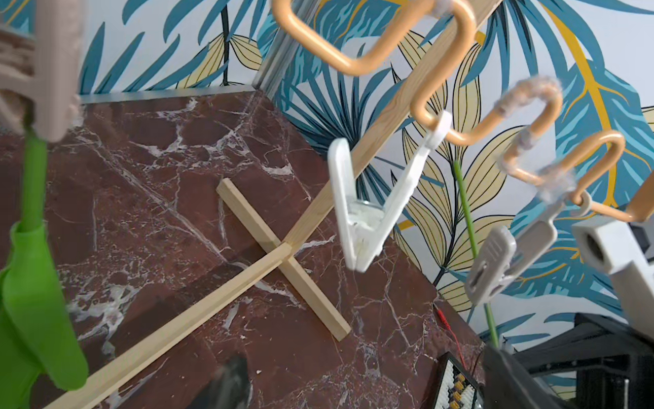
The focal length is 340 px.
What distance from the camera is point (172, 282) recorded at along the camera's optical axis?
42.3cm

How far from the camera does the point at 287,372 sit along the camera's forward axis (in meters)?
0.43

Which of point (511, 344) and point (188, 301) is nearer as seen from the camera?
point (188, 301)

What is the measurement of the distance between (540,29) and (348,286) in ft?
1.61

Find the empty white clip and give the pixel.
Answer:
(364, 210)

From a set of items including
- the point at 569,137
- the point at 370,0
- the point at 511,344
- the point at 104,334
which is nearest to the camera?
the point at 104,334

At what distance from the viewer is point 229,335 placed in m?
0.42

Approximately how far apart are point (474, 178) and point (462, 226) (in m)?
0.10

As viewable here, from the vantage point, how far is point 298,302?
0.49m

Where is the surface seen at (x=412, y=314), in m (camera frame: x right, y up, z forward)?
(0.152, -0.177, 0.596)

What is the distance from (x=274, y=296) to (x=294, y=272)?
0.128 feet

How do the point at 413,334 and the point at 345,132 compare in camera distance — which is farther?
the point at 345,132

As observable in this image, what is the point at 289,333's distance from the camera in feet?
1.51

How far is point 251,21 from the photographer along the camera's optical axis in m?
0.65

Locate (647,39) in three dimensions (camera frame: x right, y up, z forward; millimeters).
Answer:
(455, 219, 414)

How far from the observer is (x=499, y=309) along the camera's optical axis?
0.68 metres

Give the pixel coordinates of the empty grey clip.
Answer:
(504, 261)

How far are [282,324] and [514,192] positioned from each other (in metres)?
0.45

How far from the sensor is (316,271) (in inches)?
21.36
